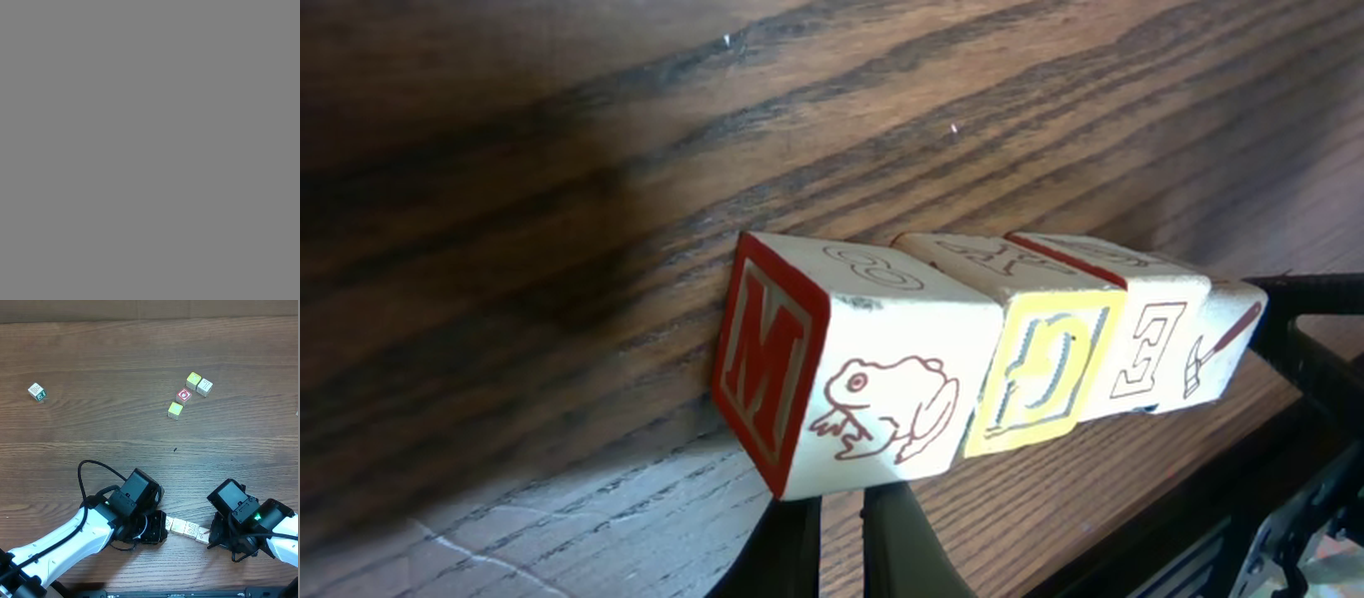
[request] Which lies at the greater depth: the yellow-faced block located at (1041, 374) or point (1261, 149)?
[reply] point (1261, 149)
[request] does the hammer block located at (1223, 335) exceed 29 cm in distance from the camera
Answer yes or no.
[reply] no
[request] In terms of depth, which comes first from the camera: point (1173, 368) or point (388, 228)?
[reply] point (388, 228)
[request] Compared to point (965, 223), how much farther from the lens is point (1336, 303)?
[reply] about 2.6 cm
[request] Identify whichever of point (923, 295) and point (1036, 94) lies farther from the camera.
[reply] point (1036, 94)
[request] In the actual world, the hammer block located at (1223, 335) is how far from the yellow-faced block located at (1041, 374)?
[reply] about 6.1 cm
